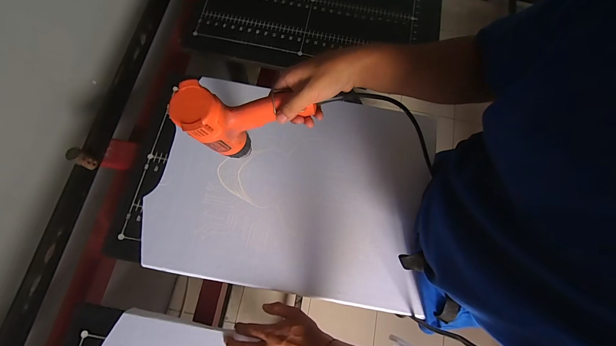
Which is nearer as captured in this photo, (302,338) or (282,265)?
(302,338)

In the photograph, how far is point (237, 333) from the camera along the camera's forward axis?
1.565 ft

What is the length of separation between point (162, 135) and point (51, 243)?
0.886 ft

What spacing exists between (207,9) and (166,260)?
0.589 m

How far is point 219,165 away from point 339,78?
0.323 metres

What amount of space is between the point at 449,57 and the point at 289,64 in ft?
1.305

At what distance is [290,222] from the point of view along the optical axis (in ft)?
1.820

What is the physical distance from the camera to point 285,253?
535mm

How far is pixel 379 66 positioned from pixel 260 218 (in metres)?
0.345

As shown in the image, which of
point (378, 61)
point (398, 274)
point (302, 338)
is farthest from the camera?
point (398, 274)

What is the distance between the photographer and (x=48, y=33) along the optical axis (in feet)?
1.922

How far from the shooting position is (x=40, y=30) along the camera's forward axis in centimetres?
57.6

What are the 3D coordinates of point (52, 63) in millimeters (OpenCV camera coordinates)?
(-524, -226, 583)

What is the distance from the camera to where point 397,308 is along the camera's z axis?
51.1 cm

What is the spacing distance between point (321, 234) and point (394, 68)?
1.065 feet

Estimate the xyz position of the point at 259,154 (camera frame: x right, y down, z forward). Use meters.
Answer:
(-0.099, -0.038, 0.576)

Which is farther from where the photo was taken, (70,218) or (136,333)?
(70,218)

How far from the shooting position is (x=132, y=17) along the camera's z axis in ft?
2.360

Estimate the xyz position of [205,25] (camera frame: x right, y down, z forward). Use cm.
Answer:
(-24.6, -35.4, 68.2)

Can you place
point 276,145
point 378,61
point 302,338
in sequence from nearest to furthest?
point 378,61 → point 302,338 → point 276,145

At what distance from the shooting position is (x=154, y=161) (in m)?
0.567

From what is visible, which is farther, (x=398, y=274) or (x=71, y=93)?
(x=71, y=93)

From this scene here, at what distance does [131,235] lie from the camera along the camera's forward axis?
0.528 m
